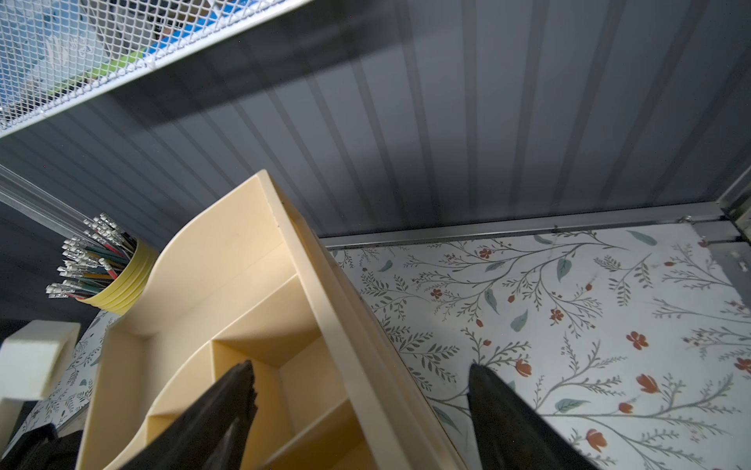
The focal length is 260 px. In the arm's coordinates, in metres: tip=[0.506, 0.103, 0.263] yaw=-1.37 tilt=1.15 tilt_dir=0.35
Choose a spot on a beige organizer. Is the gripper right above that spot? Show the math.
Beige organizer: at (264, 304)
Spot straight below the gripper: (366, 381)
Gap right in the picture ≈ -0.061 m
Gap up in the picture ≈ 0.039 m
Picture right, in the arm's axes = (cos(yaw), sin(yaw)) = (cos(-1.37), sin(-1.37)) = (0.199, -0.980)
Picture up, in the arm's axes = (-sin(yaw), cos(yaw)) = (0.980, 0.199)
Move = gap right · picture right + gap up · picture up = -0.061 · (0.199, -0.980) + 0.039 · (0.980, 0.199) = (0.026, 0.068) m
New position = tip + move = (0.506, 0.103) + (0.026, 0.068) = (0.532, 0.171) m
Length of the move = √(0.026² + 0.068²) = 0.073 m
Lined up (within 0.02 m)? 0.073 ≥ 0.02, so no
